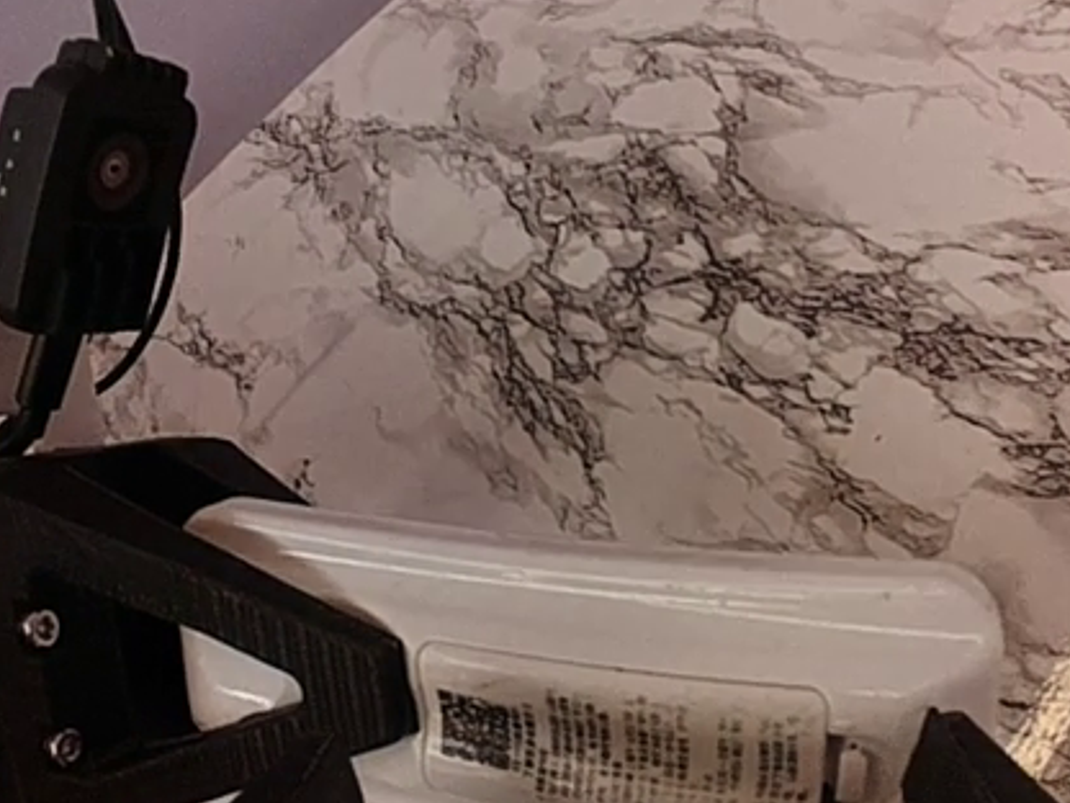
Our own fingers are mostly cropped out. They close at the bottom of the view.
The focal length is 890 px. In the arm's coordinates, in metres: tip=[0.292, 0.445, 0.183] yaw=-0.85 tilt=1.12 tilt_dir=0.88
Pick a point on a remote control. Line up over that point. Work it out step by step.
Remote control: pixel (636, 696)
Going straight down, the gripper lands at: (665, 785)
Gap right in the picture ≈ -0.002 m
Gap up in the picture ≈ 0.011 m
Picture right, in the arm's axes = (cos(yaw), sin(yaw)) = (cos(-0.85), sin(-0.85)) = (0.660, -0.751)
Picture up, in the arm's axes = (-sin(yaw), cos(yaw)) = (0.751, 0.660)
Move = gap right · picture right + gap up · picture up = -0.002 · (0.660, -0.751) + 0.011 · (0.751, 0.660) = (0.007, 0.009) m
New position = tip + move = (0.292, 0.445) + (0.007, 0.009) = (0.299, 0.454) m
Length of the move = √(0.007² + 0.009²) = 0.011 m
Lined up already (within 0.02 m)? 0.011 < 0.02, so yes
